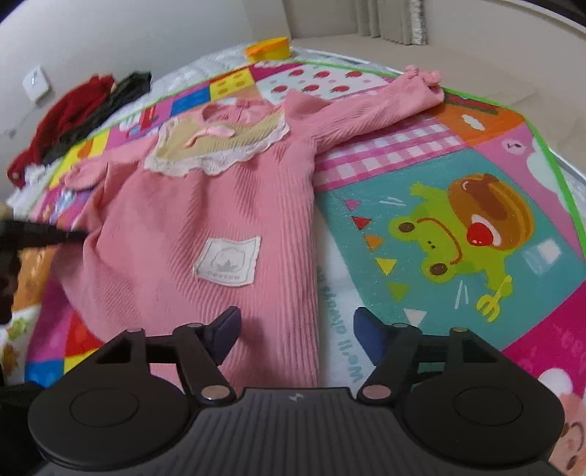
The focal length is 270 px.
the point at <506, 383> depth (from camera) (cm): 4.9
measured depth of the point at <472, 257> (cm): 17.3
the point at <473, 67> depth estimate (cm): 72.7
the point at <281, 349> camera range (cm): 12.9
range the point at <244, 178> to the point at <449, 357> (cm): 23.3
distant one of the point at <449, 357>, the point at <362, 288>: point at <362, 288>
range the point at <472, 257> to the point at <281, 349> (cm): 15.1
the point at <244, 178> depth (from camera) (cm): 25.5
